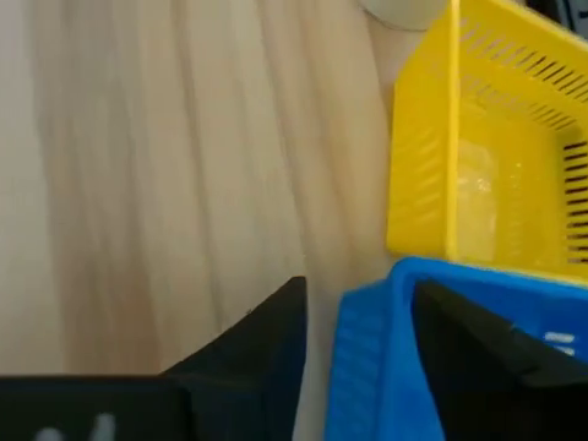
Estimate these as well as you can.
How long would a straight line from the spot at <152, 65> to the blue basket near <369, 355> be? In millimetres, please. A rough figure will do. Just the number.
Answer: 132
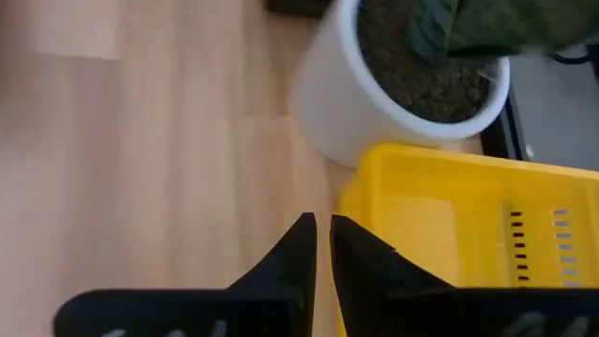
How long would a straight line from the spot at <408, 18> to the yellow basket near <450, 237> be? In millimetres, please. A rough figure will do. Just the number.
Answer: 141
